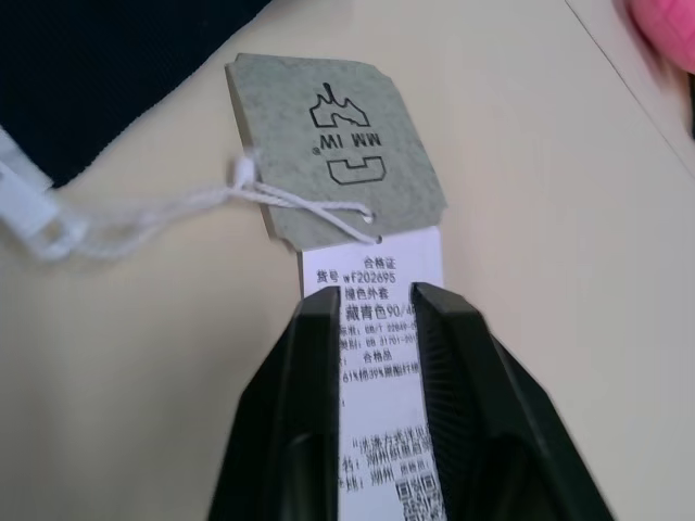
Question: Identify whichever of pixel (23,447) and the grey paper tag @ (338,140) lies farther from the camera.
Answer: The grey paper tag @ (338,140) is further.

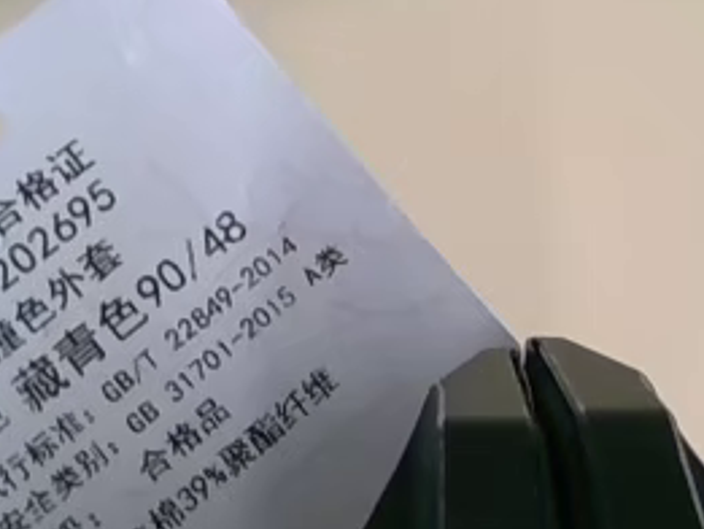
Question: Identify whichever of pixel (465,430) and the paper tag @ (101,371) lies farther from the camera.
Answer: The paper tag @ (101,371) is further.

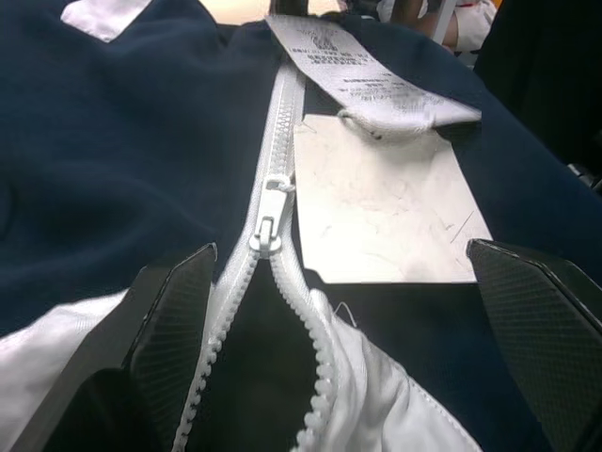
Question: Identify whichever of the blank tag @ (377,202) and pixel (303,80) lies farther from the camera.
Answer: Pixel (303,80) is further.

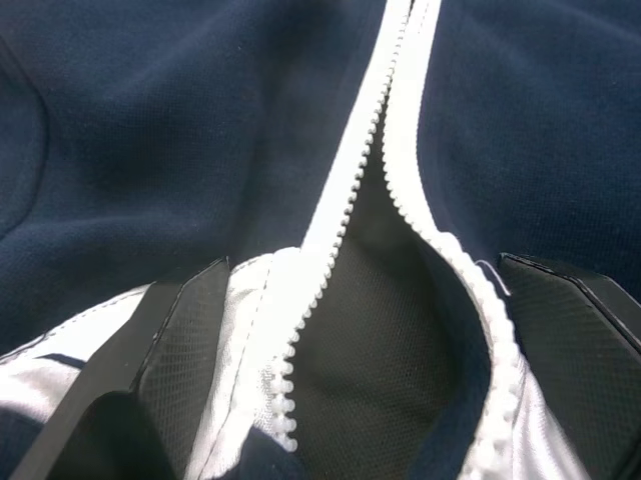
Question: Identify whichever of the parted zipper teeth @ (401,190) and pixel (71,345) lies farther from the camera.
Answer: The parted zipper teeth @ (401,190) is further.

